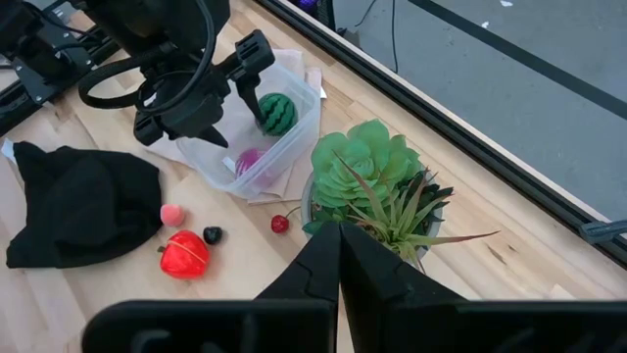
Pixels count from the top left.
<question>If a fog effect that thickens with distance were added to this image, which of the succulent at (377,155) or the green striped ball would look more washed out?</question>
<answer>the green striped ball</answer>
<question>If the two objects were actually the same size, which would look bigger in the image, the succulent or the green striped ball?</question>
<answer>the succulent</answer>
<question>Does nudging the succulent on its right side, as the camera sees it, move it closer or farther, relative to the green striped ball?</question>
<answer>closer</answer>
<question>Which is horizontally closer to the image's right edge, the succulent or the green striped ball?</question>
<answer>the succulent</answer>
